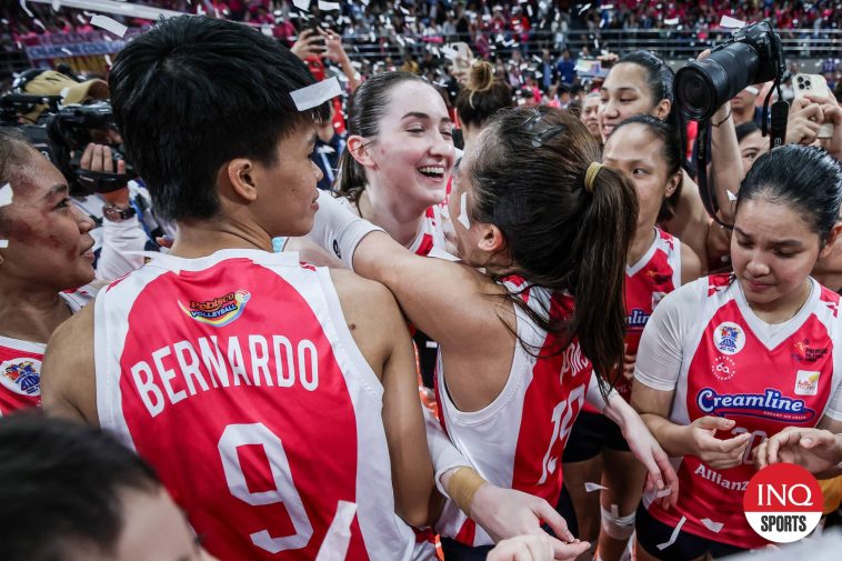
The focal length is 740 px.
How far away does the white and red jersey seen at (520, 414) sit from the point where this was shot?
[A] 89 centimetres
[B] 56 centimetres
[A]
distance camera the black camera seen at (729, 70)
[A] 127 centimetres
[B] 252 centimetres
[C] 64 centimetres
[A]
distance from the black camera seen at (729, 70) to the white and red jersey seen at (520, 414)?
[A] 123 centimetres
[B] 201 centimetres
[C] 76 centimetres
[C]
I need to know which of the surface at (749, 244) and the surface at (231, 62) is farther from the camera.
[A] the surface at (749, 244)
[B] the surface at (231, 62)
[A]
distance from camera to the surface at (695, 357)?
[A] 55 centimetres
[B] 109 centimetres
[B]
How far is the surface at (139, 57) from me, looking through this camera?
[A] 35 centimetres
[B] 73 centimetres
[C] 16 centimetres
[B]
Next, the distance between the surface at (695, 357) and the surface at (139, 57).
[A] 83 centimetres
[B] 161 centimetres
[A]
